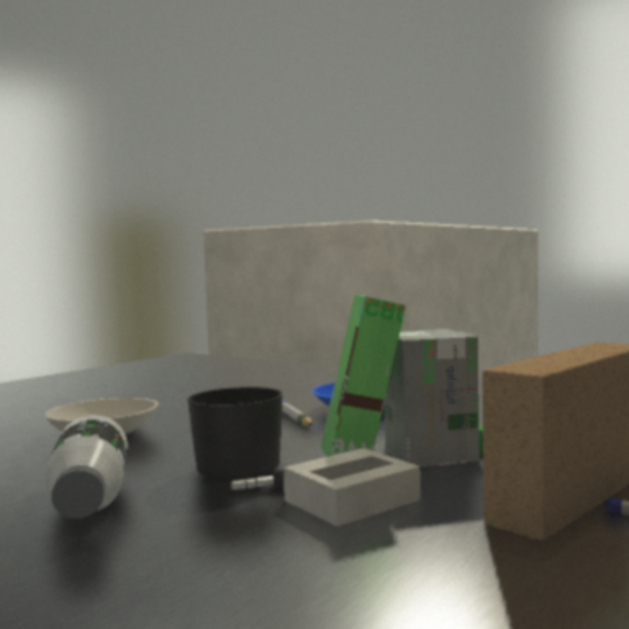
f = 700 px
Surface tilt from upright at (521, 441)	0 degrees
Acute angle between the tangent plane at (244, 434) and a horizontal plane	86 degrees
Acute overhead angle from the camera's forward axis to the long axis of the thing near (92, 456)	13 degrees
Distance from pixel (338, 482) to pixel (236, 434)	119 millimetres
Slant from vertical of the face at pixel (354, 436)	0 degrees
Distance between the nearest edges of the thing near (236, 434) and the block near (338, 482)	62 millimetres
